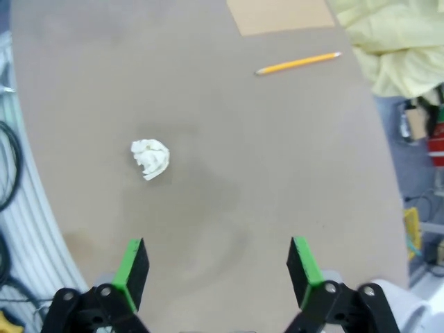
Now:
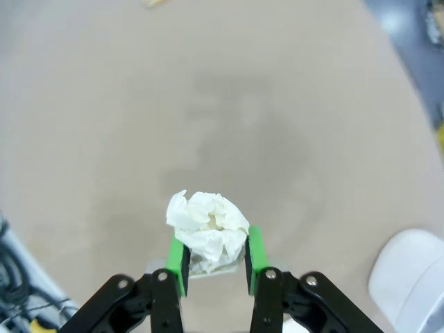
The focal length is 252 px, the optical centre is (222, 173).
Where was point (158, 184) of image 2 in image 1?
[232, 208]
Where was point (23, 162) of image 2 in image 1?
[98, 151]
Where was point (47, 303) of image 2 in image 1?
[22, 298]
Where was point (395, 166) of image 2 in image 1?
[376, 228]
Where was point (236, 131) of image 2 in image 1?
[295, 184]
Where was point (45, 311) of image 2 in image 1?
[15, 306]
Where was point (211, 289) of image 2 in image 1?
[241, 300]
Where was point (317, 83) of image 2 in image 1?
[346, 164]
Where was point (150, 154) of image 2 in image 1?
[234, 184]
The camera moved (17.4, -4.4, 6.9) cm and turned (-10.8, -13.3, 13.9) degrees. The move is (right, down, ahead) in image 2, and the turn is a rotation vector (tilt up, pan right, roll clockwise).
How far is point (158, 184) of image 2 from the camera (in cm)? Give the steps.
Match in image 1: (232, 208)
Lens distortion: small
With the camera's turn undone = (232, 208) rotated by (10.8, 13.3, -13.9) degrees = (294, 150)
Parallax in x = 294 - 158 = 136 px
Pixels from centre = 294 - 222 = 72 px
Depth = (focal length · move right - pixels from centre · move ahead) / parallax = (252 · 17.4 - 72 · 6.9) / 136 = (4384.8 - 496.8) / 136 = 3888 / 136 = 28.6 cm
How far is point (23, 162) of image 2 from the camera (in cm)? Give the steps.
Match in image 1: (98, 151)
Lens distortion: too large to triangulate
Depth ≈ 27.4 cm
